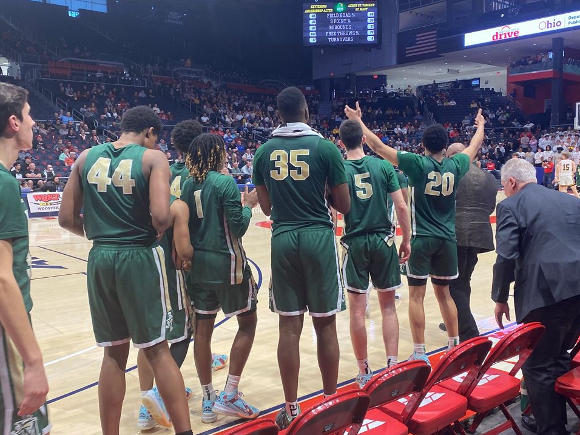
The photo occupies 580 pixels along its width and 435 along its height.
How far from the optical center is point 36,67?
25.2 m

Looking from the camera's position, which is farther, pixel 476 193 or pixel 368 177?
pixel 476 193

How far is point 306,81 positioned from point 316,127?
5.80 metres

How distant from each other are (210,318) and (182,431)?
88 cm

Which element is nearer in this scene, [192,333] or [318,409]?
[318,409]

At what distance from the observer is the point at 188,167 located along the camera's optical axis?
11.4 feet

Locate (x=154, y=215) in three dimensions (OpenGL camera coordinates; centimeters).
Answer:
(-68, 1, -266)

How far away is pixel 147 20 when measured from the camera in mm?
30532

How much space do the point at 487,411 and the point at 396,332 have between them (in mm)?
903

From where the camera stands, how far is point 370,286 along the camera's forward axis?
592cm

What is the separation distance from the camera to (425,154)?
439 cm

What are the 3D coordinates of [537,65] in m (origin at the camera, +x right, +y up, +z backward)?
(12.21, 7.47, -26.28)

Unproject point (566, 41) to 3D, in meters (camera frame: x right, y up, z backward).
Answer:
(13.10, 8.32, -25.24)

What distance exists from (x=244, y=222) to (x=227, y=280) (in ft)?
1.25

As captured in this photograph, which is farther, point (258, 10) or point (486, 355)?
point (258, 10)

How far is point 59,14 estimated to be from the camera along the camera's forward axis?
93.4ft

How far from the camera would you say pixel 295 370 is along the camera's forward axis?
311 cm

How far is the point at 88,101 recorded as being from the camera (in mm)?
24242

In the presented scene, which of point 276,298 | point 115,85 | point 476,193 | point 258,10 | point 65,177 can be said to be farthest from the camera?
point 258,10

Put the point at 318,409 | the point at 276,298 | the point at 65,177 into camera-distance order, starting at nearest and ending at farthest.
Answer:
the point at 318,409, the point at 276,298, the point at 65,177

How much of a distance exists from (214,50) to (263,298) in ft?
93.5

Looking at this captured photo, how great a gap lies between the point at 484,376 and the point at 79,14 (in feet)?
104

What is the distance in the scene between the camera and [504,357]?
2763 millimetres
